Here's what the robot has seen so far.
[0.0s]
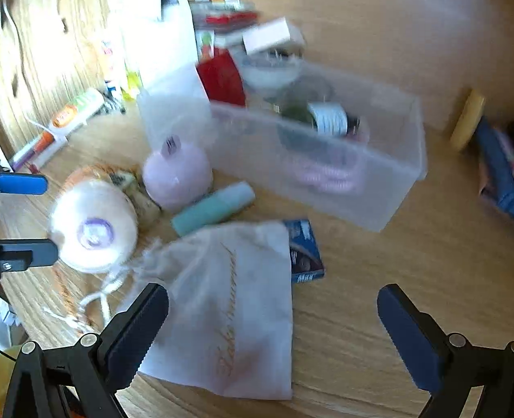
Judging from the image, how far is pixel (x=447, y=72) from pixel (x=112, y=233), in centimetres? 45.9
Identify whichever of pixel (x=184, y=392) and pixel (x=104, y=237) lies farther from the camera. pixel (x=104, y=237)
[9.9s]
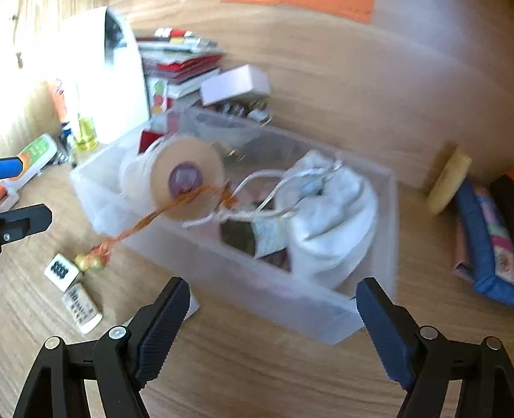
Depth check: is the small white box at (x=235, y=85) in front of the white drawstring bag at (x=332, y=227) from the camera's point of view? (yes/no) no
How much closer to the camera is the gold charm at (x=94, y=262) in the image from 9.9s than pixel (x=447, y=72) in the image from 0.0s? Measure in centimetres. 7.1
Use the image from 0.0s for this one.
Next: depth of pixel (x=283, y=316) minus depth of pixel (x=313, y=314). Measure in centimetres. -2.1
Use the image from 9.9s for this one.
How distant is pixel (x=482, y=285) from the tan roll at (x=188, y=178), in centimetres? 28.9
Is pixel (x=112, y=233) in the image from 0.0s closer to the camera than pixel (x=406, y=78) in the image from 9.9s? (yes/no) yes
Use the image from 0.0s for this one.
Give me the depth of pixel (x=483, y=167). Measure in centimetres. 23.7
